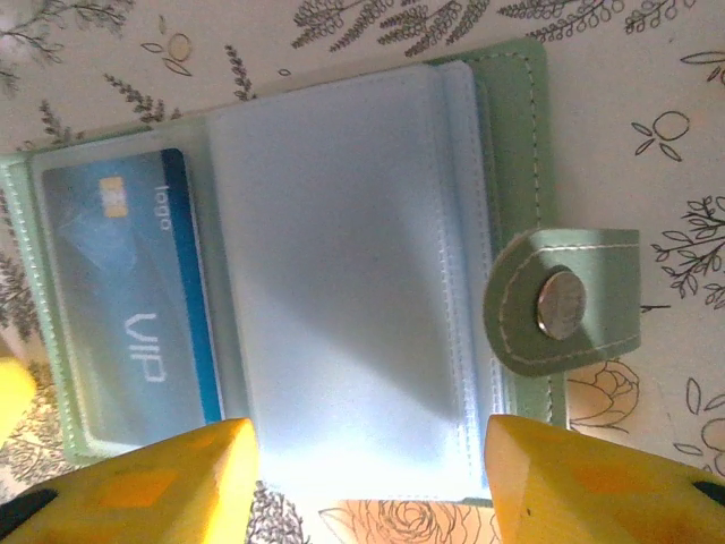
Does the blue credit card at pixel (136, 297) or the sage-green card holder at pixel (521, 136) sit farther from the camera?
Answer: The blue credit card is deeper.
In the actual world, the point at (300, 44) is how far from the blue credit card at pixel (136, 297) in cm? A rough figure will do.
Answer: That's roughly 8cm.
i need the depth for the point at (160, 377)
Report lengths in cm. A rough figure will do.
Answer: 13cm from the camera.
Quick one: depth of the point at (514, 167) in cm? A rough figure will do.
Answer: Roughly 10cm.
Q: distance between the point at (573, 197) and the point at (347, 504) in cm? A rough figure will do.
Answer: Just about 10cm.
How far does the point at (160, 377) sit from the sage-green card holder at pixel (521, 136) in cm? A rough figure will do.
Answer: roughly 12cm
